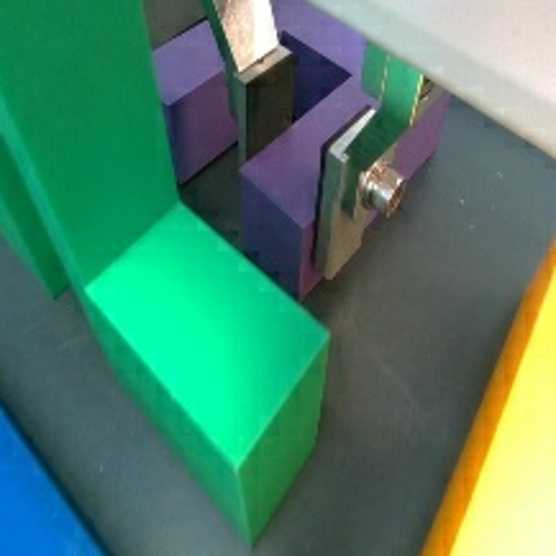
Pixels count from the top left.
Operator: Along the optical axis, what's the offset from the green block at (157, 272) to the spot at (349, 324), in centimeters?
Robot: Around 4.8 cm, I think.
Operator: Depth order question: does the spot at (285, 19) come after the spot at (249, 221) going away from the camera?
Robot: Yes.
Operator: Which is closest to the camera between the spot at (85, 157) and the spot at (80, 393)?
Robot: That would be the spot at (85, 157).
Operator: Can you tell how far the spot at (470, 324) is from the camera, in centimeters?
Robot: About 14.4 cm from the camera.
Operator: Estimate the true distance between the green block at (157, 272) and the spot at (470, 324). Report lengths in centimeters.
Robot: The distance is about 11.0 cm.
